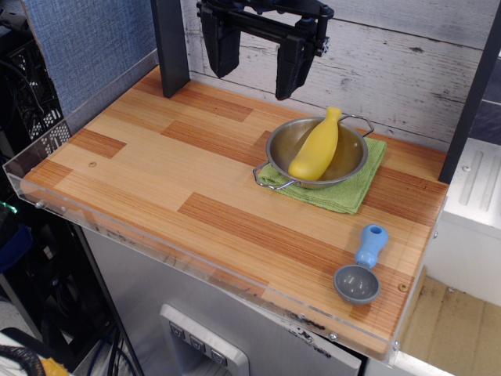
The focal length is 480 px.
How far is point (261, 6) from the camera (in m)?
0.30
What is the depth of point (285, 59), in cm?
30.6
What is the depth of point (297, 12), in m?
0.29
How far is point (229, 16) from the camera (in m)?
0.32
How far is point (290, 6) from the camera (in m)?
0.29
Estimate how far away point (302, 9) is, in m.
0.29
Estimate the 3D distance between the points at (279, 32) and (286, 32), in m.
0.005
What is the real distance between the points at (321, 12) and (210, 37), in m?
0.09
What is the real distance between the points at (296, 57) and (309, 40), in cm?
1.3
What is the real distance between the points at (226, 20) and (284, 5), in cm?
5.2
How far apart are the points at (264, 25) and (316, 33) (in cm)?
3.7
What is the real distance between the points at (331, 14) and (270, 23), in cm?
4.5
